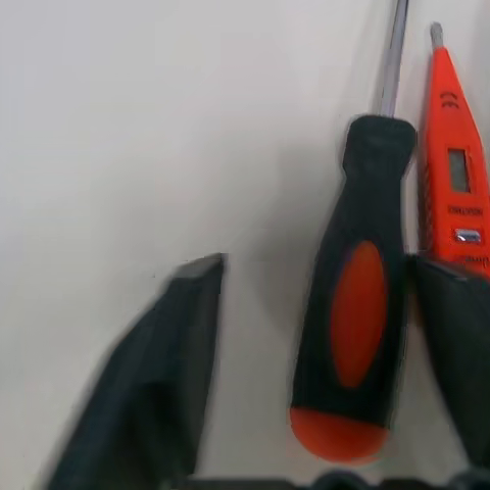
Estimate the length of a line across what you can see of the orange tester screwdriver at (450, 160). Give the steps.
True size: about 1.7 cm
Edges: (422, 165), (483, 156)
Apparent size = sqrt((483 - 422)^2 + (165 - 156)^2) = 62 px
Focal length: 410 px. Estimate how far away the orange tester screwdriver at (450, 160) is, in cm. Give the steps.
Depth = focal length * true size / apparent size = 410 * 1.7 / 62 = 11.2 cm
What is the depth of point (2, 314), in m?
0.111
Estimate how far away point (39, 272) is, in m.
0.116
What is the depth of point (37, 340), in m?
0.108
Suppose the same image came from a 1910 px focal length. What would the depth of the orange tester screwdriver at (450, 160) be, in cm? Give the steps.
Depth = focal length * true size / apparent size = 1910 * 1.7 / 62 = 52.4 cm
